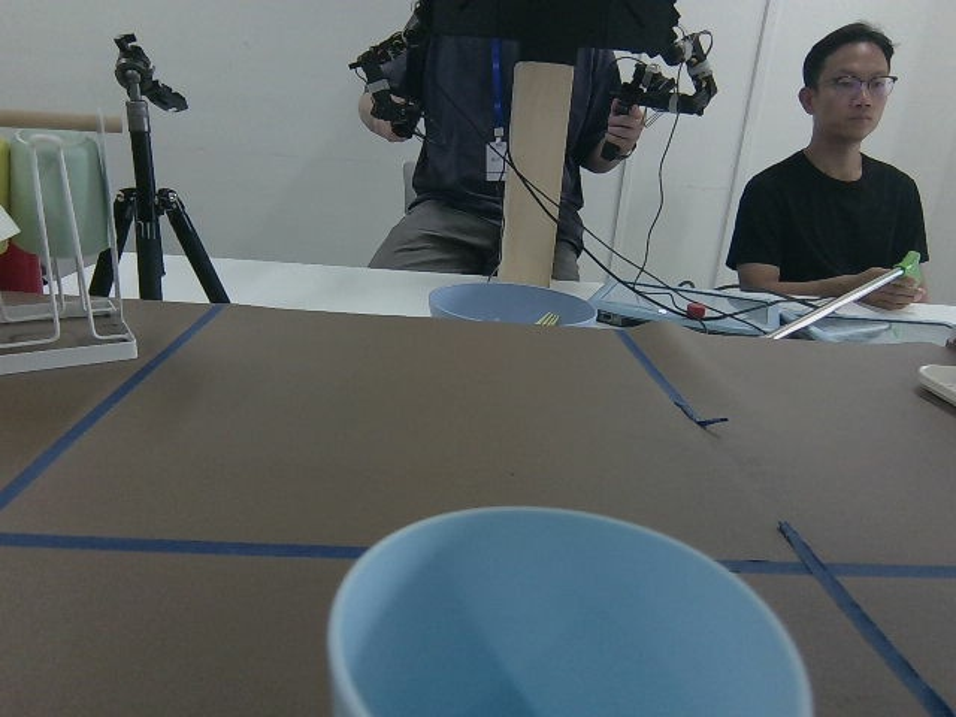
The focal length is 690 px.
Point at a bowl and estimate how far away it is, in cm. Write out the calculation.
Position in the image: (486, 299)
Opposite edges: (429, 297), (594, 308)
Size in the image = √((594 - 429)² + (308 - 297)²) = 165 px
True size ≈ 19.6 cm
Depth = focal length · true size / size in the image = 690 · 19.6 / 165 = 82.0 cm
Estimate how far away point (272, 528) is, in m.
0.338
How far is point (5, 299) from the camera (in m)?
0.591
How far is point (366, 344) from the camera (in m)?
0.606
